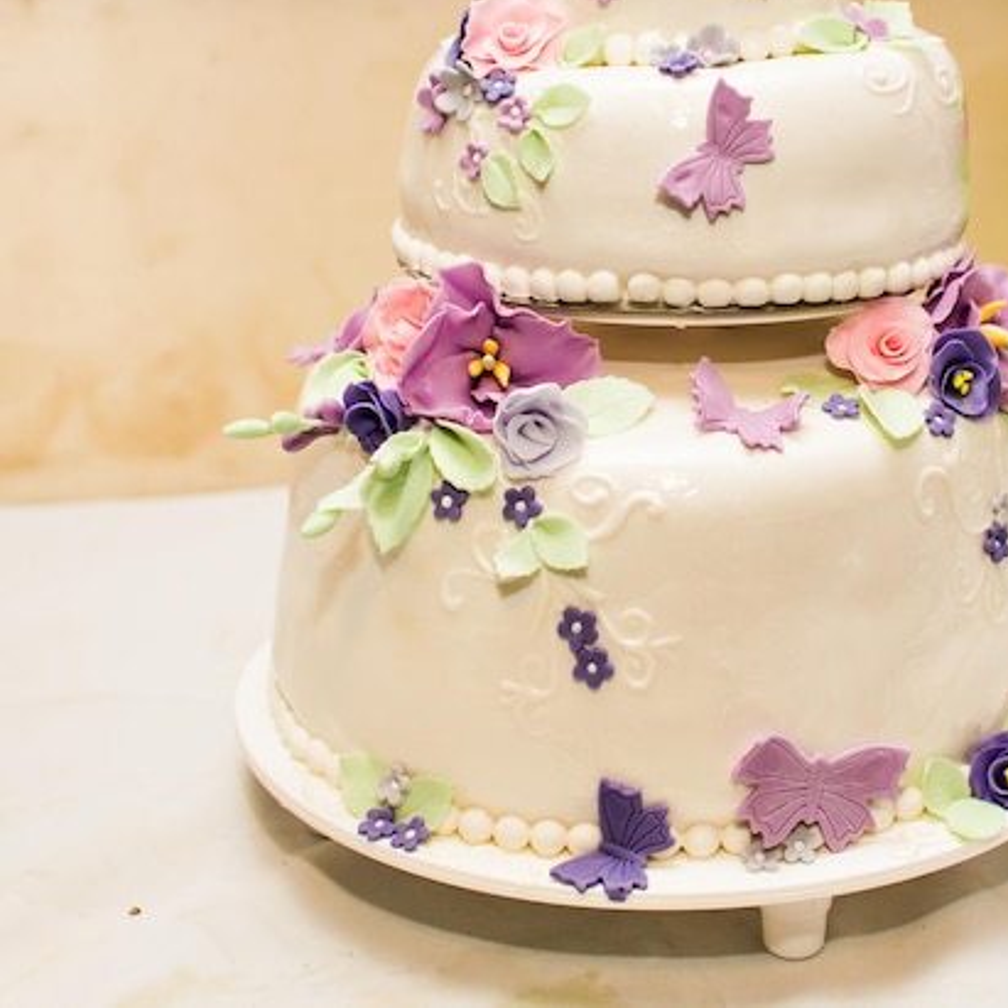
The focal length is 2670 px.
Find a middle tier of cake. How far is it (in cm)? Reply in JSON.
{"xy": [695, 180], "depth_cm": 102.6}
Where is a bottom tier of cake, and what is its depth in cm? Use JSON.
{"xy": [670, 602], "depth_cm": 101.3}
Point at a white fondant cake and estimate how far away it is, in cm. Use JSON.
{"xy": [673, 425], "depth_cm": 103.7}
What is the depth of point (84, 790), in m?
1.215
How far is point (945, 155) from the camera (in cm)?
108.7
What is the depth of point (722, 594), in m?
1.014
